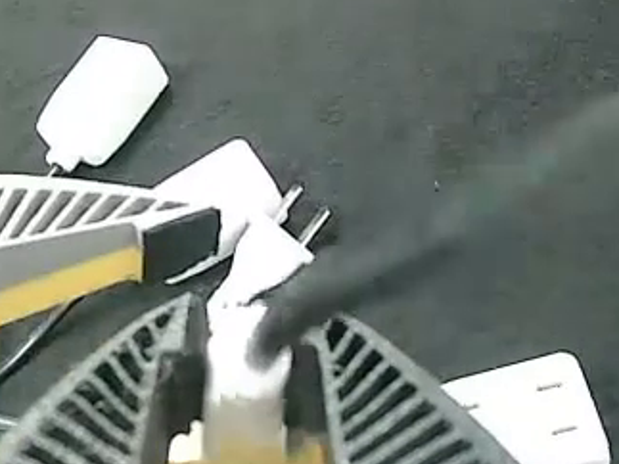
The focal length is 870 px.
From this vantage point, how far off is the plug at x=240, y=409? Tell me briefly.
Looks like 4.7 in.
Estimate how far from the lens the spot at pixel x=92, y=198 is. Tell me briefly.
I'd estimate 6.2 in.
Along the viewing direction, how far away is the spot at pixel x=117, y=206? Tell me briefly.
Its depth is about 6.2 in.
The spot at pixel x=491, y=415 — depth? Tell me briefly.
9.0 in or so.
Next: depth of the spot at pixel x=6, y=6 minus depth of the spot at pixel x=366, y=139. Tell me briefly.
The gap is 3.8 in.
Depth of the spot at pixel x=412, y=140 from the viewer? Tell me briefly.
Looks like 11.9 in.
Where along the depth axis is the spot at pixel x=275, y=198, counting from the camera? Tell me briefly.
11.4 in or so.
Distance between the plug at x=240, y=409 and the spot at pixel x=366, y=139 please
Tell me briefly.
About 7.9 in apart.
